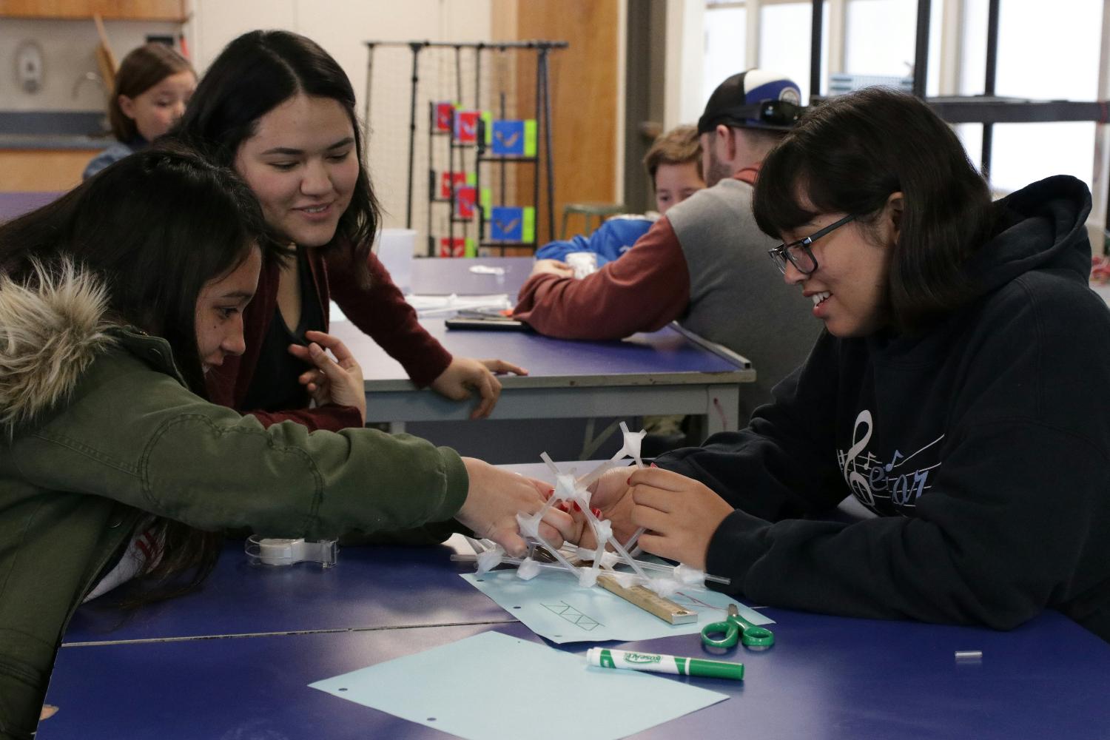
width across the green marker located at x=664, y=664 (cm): 1.5
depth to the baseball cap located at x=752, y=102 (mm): 3232
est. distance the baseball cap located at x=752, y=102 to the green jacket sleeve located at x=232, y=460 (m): 1.773
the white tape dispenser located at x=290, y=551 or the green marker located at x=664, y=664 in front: green marker
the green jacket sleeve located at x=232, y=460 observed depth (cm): 167.7
